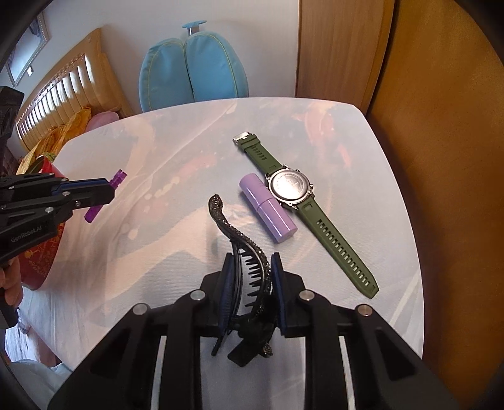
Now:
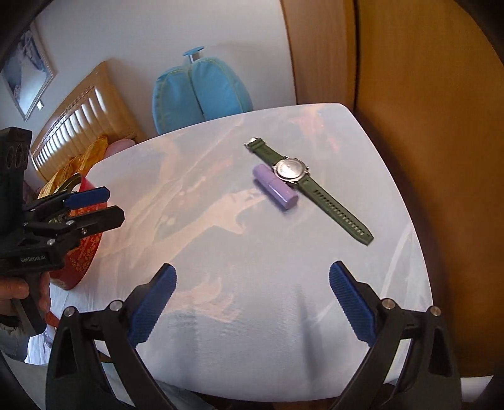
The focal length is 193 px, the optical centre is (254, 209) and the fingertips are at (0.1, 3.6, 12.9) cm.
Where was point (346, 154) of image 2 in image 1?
[359, 173]
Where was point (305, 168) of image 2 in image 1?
[309, 187]
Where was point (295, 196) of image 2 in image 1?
[293, 229]
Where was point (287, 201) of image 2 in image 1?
[282, 235]
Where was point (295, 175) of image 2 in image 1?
[295, 195]
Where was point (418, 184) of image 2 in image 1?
[434, 224]
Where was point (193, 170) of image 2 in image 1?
[166, 167]
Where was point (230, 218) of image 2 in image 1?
[203, 243]
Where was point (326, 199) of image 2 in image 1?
[331, 234]
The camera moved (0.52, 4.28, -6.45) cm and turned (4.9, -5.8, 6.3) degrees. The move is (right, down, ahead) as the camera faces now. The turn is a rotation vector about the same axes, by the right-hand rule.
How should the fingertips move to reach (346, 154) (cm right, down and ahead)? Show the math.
Match in image 1: (359, 173)
Lens distortion: significant, but it mostly cancels in the depth
With the camera's turn undone = (359, 173) rotated by (-4.9, 5.8, -6.3) degrees = (380, 175)
Shift in x = 380 - 346 = 34 px
Pixels from centre = 380 - 254 = 126 px
Depth = (focal length · move right - pixels from centre · move ahead) / shift = (193 · 0.52 - 126 · (-6.45)) / 34 = (100.36 - (-812.7)) / 34 = 913.06 / 34 = 26.9 cm
Right of the camera ≈ 14.5 cm
Down from the camera ≈ -8.6 cm
Offset = (right, down, depth) - fingertips = (14.5, -8.6, 26.9) - (0.1, 3.6, 12.9) = (14.4, -12.2, 14.0) cm
Would the fingertips close on that exact spot? no
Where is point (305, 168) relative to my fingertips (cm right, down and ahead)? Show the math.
Match in image 1: (309, 187)
Lens distortion: small
With the camera's turn undone = (309, 187) rotated by (-4.9, 5.8, -6.3) degrees = (328, 196)
Shift in y = 196 - 168 = 28 px
Pixels from centre = 196 - 209 = -13 px
Depth = (focal length · move down - pixels from centre · move ahead) / shift = (193 · 4.28 - (-13) · (-6.45)) / 28 = (826.04 - 83.85) / 28 = 742.19 / 28 = 26.5 cm
Right of the camera ≈ 7.3 cm
Down from the camera ≈ -5.8 cm
Offset = (right, down, depth) - fingertips = (7.3, -5.8, 26.5) - (0.1, 3.6, 12.9) = (7.2, -9.4, 13.6) cm
Would the fingertips close on that exact spot? no
